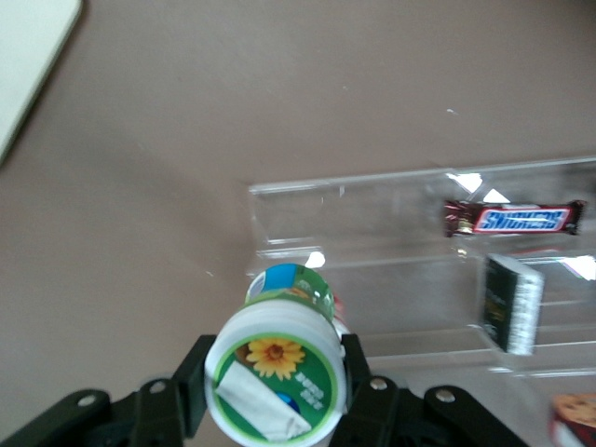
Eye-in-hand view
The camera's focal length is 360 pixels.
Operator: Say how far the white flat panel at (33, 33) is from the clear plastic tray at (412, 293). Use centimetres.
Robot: 54.2
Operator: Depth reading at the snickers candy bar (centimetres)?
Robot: 38.9
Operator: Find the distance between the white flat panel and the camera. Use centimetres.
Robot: 40.8
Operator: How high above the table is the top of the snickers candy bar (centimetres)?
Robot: 5.2
